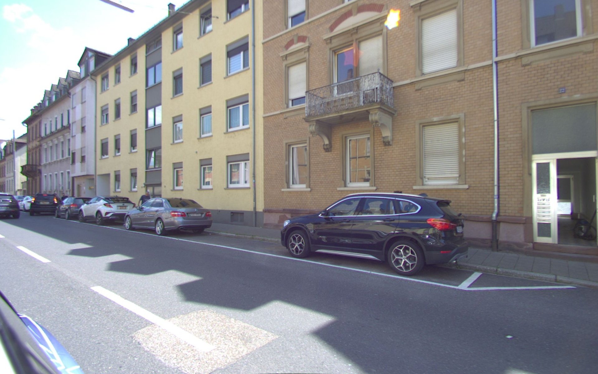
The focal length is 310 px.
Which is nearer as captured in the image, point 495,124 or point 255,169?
point 495,124

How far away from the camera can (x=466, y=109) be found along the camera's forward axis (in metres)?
8.75

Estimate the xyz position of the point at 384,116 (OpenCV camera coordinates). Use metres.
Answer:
(2.81, -2.10, 9.64)

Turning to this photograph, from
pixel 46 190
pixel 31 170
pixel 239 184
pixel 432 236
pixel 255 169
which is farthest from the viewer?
pixel 31 170

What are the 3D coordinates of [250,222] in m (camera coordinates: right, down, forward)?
(-2.02, 1.66, 14.40)

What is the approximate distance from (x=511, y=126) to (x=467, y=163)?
136cm

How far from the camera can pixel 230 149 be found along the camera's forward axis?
50.6 ft

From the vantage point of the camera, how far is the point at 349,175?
11319mm

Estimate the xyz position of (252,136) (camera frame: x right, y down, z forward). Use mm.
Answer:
(-1933, -2202, 14376)

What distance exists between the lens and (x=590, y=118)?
7.18m

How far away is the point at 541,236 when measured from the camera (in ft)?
25.3

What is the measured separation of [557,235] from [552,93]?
3324 mm

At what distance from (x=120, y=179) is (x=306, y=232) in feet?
69.4

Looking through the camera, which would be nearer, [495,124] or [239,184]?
[495,124]

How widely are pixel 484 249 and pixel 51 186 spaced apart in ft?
143

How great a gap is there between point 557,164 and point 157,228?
41.5 feet

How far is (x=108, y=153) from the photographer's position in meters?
25.4

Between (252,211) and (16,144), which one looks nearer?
(252,211)

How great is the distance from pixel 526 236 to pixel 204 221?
33.5 feet

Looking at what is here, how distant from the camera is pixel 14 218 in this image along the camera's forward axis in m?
18.4

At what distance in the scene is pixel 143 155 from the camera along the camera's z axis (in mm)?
21463

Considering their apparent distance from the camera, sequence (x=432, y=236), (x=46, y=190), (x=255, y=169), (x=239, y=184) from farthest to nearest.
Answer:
1. (x=46, y=190)
2. (x=239, y=184)
3. (x=255, y=169)
4. (x=432, y=236)

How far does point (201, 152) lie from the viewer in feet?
55.6
